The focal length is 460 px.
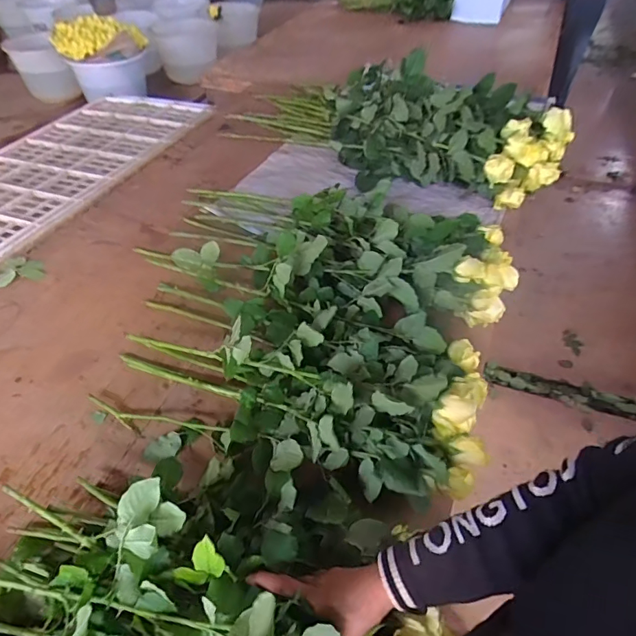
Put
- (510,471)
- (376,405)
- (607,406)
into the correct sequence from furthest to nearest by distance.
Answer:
(607,406), (510,471), (376,405)

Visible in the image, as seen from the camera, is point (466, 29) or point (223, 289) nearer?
point (223, 289)

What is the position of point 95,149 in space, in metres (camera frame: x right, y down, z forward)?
(-0.736, -0.552, 1.521)

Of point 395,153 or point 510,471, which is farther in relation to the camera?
point 510,471

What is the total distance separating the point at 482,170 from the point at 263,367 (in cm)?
68.2

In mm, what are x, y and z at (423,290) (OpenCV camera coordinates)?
(180, -45, 795)

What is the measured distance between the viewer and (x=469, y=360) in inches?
28.99

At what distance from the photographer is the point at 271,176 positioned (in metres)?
1.199

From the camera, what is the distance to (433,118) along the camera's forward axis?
107.8cm

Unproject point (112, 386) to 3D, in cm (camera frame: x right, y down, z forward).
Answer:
(-33.6, 11.3, 73.1)

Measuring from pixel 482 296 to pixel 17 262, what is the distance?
0.913m

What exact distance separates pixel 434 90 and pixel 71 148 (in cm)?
117.4

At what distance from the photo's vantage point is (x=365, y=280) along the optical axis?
83.8 cm

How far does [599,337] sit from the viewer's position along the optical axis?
6.005ft

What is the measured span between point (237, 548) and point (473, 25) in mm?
2473

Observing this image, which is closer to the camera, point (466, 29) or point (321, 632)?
point (321, 632)

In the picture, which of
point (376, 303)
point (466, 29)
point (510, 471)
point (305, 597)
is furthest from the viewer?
point (466, 29)

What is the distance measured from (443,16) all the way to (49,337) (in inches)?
85.79

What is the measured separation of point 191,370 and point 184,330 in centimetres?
10.3

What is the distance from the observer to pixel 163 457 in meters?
0.644

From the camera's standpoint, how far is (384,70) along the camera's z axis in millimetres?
1265

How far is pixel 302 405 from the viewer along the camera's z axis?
618 mm

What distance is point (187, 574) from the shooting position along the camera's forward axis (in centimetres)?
43.1
